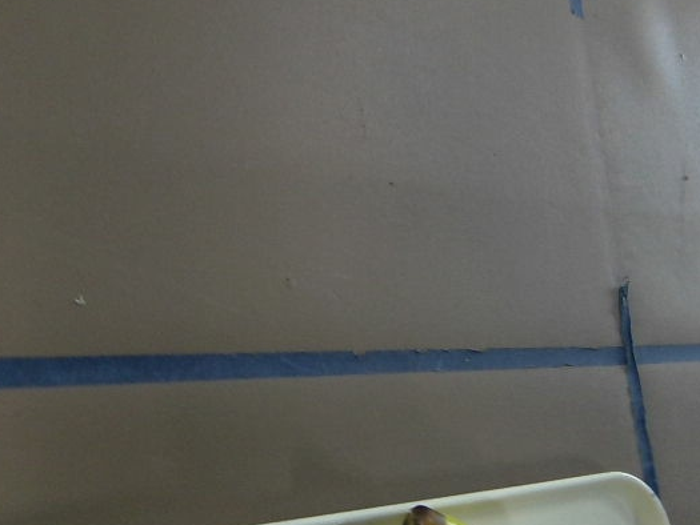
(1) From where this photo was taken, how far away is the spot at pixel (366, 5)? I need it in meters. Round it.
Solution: 0.31
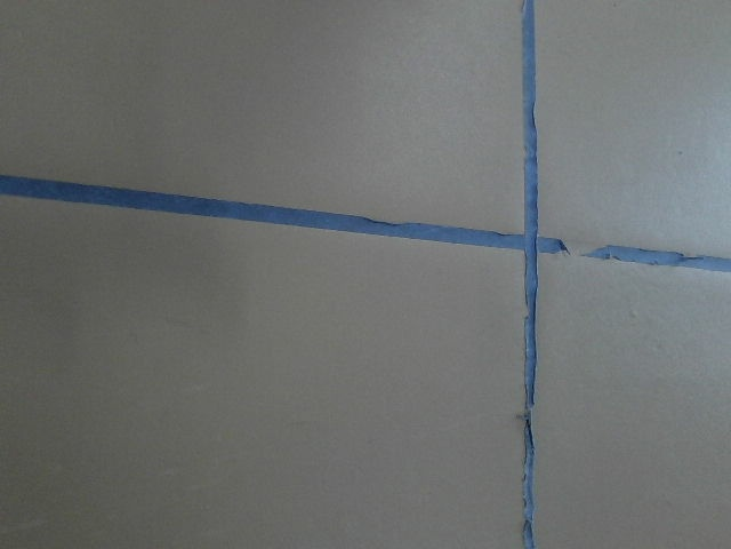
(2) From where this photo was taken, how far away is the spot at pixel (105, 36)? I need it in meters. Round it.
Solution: 0.28
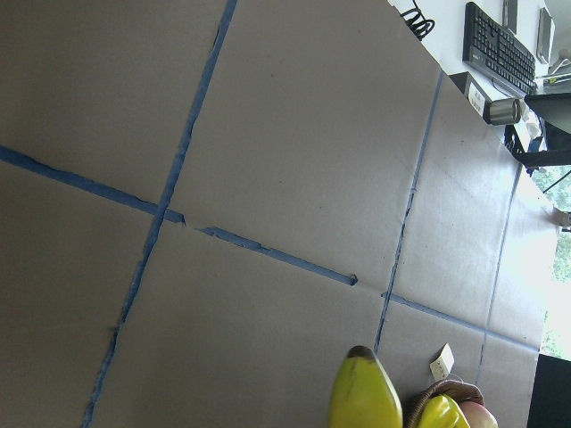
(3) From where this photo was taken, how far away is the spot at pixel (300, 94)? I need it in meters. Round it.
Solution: 0.49
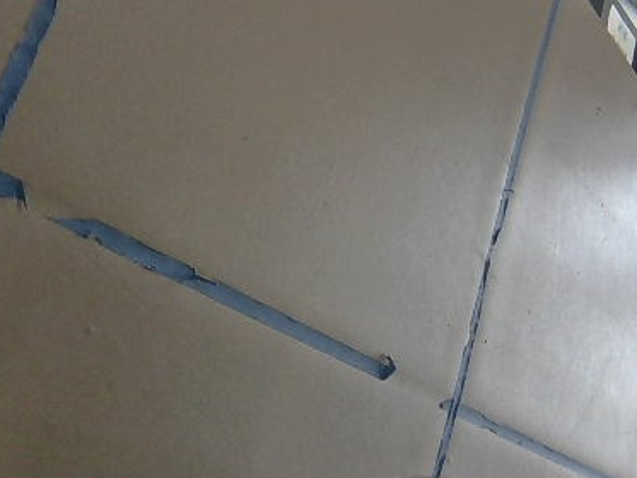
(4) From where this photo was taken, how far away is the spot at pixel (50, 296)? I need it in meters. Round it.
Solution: 0.34
